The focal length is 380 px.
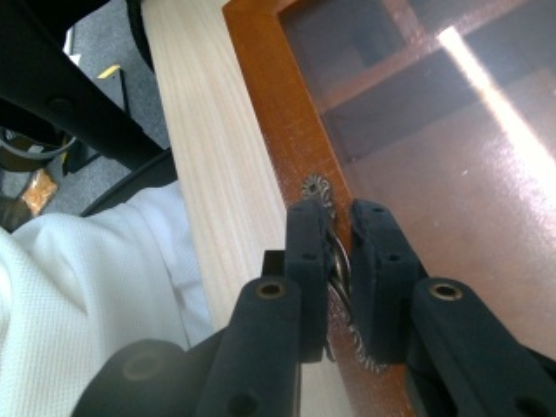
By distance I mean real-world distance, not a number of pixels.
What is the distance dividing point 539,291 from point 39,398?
0.910 feet

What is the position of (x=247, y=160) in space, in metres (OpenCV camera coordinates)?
(-0.017, -0.028, 0.220)

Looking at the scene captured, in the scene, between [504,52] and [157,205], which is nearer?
[504,52]

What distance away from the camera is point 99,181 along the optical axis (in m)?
1.31

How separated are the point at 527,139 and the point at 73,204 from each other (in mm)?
1432

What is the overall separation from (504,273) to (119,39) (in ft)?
5.54

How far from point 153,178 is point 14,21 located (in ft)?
0.63

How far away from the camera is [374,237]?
0.09 m

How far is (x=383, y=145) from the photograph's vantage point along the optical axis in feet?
0.63

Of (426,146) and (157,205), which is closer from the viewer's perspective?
(426,146)

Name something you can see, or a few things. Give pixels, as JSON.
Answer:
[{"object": "small metal clasp", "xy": [317, 188]}]

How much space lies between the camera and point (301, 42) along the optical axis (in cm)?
22.8

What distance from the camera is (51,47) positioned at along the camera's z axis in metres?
0.35

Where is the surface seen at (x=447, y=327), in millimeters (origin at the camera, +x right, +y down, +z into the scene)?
(29, 20, 63)

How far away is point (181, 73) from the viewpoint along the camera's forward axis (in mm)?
266

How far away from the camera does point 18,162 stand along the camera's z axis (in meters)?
1.37

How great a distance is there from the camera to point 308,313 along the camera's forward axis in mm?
84

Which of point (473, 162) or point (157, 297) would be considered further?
point (157, 297)
